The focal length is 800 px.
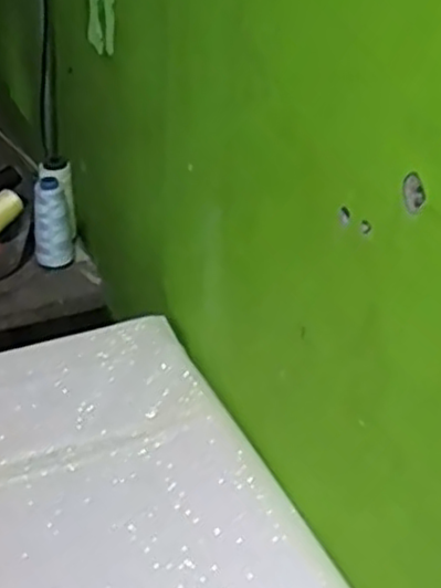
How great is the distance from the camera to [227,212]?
0.69 meters

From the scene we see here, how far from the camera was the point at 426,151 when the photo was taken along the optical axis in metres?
0.45

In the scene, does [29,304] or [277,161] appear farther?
[29,304]

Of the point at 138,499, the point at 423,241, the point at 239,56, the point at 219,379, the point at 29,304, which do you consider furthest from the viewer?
the point at 29,304

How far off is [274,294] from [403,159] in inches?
8.32

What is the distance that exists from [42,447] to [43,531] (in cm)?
9.5

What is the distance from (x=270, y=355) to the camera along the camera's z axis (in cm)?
68.1

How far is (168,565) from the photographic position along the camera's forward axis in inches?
25.47

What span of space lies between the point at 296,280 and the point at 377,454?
14.2cm

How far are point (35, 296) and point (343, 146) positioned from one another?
51.4 centimetres

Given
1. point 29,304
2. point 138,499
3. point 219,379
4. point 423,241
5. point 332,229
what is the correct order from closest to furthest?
point 423,241 → point 332,229 → point 138,499 → point 219,379 → point 29,304

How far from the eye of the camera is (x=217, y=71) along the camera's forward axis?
665 millimetres

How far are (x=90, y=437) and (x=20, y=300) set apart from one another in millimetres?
239

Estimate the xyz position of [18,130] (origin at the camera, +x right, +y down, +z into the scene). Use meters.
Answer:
(-0.373, -0.301, 1.455)

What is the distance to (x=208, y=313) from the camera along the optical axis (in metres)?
0.79

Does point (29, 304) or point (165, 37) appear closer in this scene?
point (165, 37)

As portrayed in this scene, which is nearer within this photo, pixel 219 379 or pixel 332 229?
pixel 332 229

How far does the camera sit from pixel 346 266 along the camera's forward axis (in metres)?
0.55

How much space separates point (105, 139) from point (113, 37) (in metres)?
0.15

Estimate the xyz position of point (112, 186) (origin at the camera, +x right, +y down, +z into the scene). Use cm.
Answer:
(-14.1, -14.1, 103.4)

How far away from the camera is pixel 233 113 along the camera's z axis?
2.147 feet

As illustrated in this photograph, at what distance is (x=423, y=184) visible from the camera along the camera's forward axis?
45.6cm

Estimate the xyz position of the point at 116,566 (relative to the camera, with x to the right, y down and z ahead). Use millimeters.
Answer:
(-83, 217, 643)
